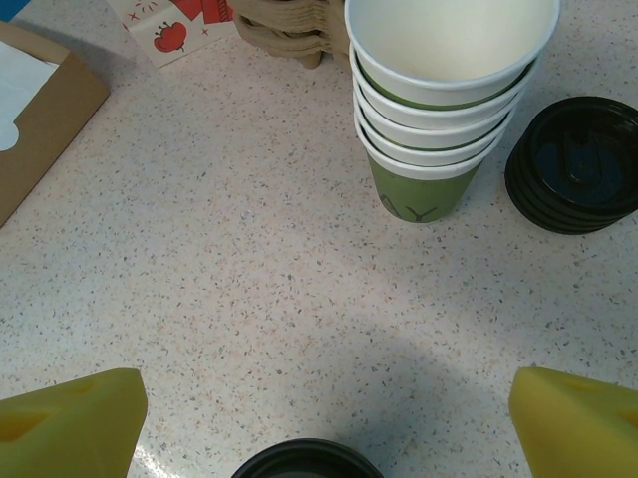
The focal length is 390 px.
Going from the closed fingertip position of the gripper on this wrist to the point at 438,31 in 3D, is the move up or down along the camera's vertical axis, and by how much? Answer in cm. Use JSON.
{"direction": "up", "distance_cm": 14.8}

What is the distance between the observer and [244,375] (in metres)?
0.297

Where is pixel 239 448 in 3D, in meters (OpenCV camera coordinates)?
(-0.058, 0.148, 0.279)

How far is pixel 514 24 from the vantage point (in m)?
0.179

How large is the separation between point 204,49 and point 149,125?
11.0 cm

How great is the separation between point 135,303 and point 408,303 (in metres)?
0.229

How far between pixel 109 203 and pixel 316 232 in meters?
0.208

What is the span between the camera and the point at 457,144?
0.194m

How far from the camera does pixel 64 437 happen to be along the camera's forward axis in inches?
2.61

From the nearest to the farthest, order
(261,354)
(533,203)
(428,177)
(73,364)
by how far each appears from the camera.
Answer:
(428,177)
(533,203)
(261,354)
(73,364)

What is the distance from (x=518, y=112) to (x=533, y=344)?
0.200m

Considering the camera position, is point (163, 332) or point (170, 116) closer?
point (163, 332)

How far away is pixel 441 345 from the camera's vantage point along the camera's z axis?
283 mm

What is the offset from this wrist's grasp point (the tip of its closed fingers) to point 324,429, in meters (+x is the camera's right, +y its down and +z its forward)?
(0.001, 0.098, 0.182)

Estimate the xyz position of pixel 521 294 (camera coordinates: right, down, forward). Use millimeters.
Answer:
(149, 38, 287)

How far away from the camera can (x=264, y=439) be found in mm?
279

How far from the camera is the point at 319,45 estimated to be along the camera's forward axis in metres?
0.341

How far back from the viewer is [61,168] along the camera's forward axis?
40.1 centimetres

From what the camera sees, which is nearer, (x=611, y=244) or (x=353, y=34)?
(x=353, y=34)

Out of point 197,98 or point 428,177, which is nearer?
point 428,177

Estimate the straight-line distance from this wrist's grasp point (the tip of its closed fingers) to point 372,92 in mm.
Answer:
134

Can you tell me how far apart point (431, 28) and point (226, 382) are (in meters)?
0.273

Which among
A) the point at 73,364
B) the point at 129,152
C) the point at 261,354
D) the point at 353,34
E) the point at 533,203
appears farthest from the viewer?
the point at 129,152

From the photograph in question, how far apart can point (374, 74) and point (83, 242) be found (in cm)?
32.4

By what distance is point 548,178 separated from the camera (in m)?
0.267

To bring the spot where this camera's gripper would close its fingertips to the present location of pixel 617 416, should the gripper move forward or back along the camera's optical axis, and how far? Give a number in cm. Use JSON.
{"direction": "back", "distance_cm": 2.6}

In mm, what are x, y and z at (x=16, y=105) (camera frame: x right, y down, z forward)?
(-331, -151, 421)
